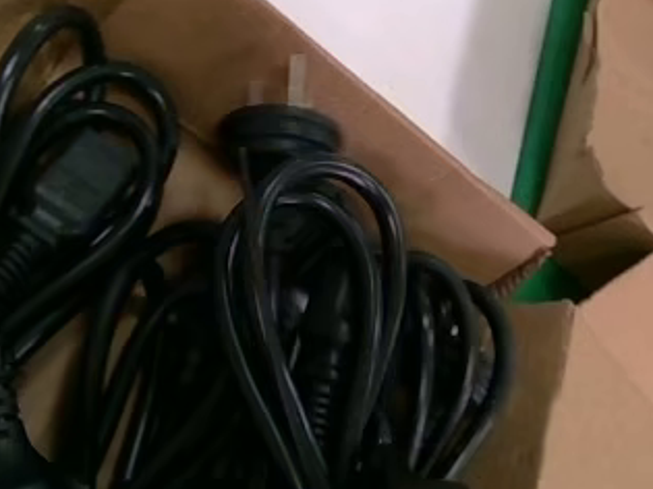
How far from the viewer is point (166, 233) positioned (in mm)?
242

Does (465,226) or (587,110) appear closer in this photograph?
(465,226)

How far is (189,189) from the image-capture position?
0.883 ft

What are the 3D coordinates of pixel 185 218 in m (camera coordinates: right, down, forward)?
(-0.046, -0.009, 0.265)

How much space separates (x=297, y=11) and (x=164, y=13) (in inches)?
4.11

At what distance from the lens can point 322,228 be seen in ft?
0.65

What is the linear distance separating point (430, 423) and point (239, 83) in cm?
12.1

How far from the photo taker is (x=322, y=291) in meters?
0.20

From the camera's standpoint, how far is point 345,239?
0.645ft

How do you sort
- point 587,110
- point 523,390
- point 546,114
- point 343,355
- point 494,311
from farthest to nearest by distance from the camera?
1. point 546,114
2. point 587,110
3. point 523,390
4. point 494,311
5. point 343,355

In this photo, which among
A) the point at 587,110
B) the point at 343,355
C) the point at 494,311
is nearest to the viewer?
the point at 343,355

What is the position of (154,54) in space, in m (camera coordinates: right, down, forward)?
(-0.054, -0.060, 0.250)

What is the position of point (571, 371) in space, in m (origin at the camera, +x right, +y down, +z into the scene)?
(0.087, 0.045, 0.296)

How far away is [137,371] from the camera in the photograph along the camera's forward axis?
232 millimetres

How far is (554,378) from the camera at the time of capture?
0.958ft

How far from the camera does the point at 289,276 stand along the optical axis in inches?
7.76

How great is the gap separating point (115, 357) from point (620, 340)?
0.20 m

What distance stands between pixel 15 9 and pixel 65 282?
0.08m

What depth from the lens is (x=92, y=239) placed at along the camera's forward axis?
218 millimetres

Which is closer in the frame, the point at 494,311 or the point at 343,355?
the point at 343,355

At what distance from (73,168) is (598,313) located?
7.97 inches

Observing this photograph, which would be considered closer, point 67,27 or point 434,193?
point 67,27

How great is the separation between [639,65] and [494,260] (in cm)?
22.8
